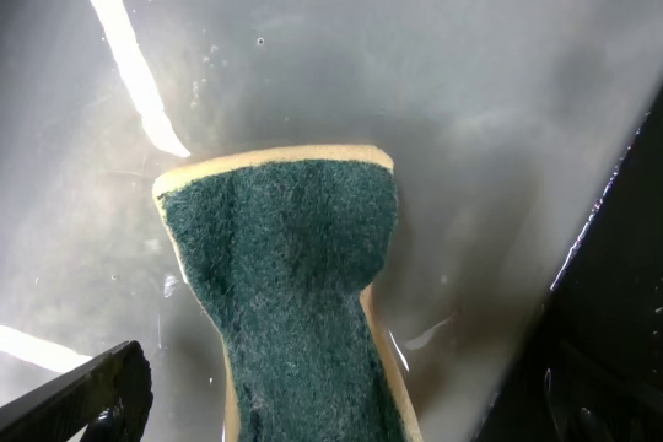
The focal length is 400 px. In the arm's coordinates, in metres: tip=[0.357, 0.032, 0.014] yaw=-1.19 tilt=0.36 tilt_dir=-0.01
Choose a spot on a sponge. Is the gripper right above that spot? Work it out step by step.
Sponge: pixel (278, 214)
Going straight down, the gripper lands at: (344, 362)
Error right in the picture ~ -0.015 m
Error up in the picture ~ 0.036 m
Picture right, in the arm's axes = (cos(yaw), sin(yaw)) = (cos(-1.19), sin(-1.19)) = (0.372, -0.928)
Picture up, in the arm's axes = (-sin(yaw), cos(yaw)) = (0.928, 0.372)
Move = error right * picture right + error up * picture up = -0.015 * (0.372, -0.928) + 0.036 * (0.928, 0.372) = (0.028, 0.027) m
New position = tip + move = (0.357, 0.032) + (0.028, 0.027) = (0.385, 0.059) m
Distance to move = sqrt(0.028**2 + 0.027**2) = 0.039 m
Lined up (within 0.02 m)? 0.039 >= 0.02, so no
